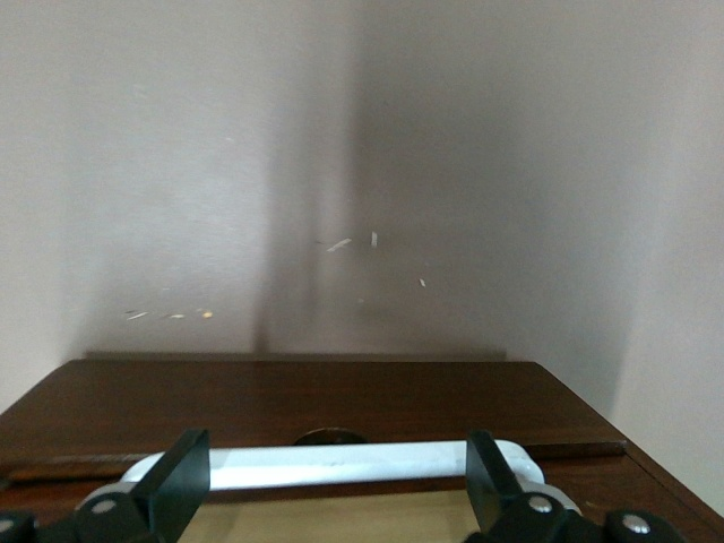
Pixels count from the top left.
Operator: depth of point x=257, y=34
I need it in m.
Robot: 0.257 m.
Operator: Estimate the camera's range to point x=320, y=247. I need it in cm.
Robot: 29.4 cm.
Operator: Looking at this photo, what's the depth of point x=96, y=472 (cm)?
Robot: 19.2 cm.
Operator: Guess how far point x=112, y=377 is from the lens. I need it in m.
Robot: 0.266 m.
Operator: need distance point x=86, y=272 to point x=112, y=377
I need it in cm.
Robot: 6.9 cm.
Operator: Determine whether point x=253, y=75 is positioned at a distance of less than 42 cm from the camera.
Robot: Yes.
